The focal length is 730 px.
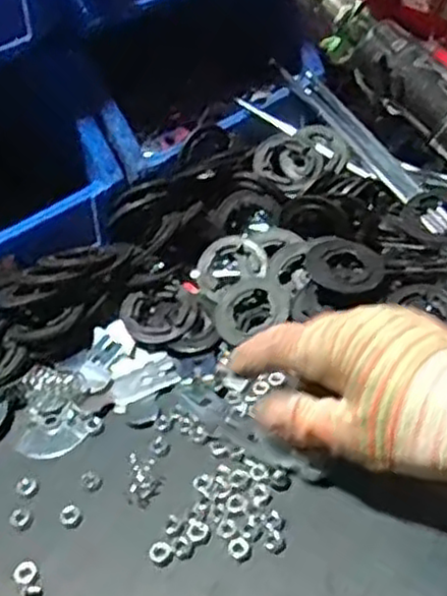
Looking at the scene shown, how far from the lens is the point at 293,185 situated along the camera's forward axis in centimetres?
50.3

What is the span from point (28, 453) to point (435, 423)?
22.8 cm

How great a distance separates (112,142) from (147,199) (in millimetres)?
48

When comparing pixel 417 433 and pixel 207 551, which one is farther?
pixel 207 551

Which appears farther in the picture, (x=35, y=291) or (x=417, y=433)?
(x=35, y=291)

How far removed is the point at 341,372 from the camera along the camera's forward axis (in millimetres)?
331

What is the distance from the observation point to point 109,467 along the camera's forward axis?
1.301 feet

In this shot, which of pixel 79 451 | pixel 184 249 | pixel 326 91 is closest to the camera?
pixel 79 451

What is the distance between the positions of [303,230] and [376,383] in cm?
19.4

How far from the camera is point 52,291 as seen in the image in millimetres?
454

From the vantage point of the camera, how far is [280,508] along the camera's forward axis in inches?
14.22

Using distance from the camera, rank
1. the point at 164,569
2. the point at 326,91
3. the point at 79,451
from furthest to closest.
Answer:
the point at 326,91, the point at 79,451, the point at 164,569

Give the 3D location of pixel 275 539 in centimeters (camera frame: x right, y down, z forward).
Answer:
(2.5, 11.6, 34.8)

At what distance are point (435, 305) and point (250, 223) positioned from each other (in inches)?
5.59

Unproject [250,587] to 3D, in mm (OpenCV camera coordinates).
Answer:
(13, 132, 333)

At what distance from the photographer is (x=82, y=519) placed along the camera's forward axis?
37.4 centimetres

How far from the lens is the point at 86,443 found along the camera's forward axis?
41.2cm

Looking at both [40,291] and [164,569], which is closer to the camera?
[164,569]

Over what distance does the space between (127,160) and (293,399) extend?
0.741 ft

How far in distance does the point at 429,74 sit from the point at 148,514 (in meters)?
0.32

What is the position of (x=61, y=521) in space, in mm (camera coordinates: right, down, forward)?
(-82, 113, 372)

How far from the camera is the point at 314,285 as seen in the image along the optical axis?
43.9cm

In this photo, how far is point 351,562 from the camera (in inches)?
13.11
